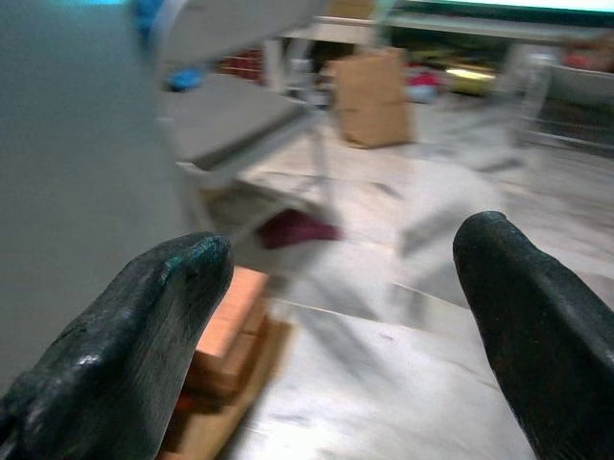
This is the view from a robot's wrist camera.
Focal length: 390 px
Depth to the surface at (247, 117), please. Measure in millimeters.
889mm

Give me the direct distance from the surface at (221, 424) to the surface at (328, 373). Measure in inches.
9.6in

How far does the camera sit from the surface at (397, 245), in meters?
1.120m

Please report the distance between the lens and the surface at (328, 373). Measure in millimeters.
844mm

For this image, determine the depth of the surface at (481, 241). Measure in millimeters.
90mm

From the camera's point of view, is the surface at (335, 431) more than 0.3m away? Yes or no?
yes

